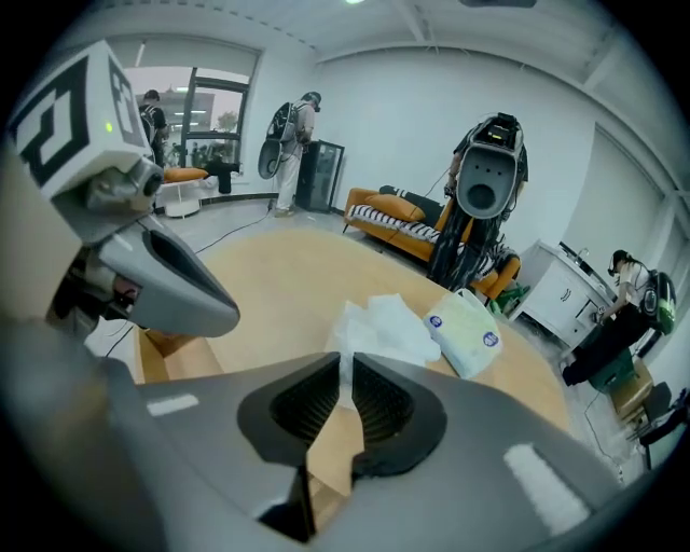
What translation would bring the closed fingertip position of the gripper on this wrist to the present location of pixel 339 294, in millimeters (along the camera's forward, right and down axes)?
(220, -9, -14)

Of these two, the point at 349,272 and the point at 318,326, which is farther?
the point at 349,272

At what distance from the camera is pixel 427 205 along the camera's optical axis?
1675 mm

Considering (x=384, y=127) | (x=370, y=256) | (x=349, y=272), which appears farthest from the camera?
(x=384, y=127)

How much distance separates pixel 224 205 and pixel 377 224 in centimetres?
228.8

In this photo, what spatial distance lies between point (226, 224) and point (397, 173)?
7.013 feet

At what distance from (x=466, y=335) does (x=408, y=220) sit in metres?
1.35

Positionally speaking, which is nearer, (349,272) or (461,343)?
(461,343)

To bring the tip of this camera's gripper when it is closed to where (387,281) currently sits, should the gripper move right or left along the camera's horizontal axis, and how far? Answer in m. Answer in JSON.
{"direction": "right", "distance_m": 0.109}

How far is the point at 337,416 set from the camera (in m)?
0.15

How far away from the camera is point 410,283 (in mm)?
423

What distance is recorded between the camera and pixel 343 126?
6.401ft

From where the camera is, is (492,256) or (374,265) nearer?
(374,265)

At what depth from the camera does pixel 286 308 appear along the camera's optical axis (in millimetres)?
267

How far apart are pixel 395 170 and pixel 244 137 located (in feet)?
7.89

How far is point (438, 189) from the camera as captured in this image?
163.9 cm

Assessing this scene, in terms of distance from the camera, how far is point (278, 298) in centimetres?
28.2

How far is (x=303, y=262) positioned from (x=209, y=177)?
2.70 metres

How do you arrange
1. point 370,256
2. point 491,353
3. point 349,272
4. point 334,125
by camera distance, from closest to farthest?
point 491,353, point 349,272, point 370,256, point 334,125

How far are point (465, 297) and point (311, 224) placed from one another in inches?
75.95

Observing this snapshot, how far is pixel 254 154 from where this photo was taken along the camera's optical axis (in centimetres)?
208.5

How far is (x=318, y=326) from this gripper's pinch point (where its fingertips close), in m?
0.15

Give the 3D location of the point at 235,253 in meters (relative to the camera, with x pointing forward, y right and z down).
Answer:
(0.353, -0.273, -0.052)

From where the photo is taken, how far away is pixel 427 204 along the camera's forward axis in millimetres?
1675

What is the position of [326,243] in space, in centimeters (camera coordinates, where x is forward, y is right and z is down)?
(51.0, -6.6, -10.2)

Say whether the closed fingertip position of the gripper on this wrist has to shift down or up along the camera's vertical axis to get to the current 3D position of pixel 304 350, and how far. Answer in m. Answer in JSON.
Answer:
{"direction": "down", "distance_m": 0.053}

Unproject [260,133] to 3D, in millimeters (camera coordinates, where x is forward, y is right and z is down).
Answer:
(1928, -1380, -2271)
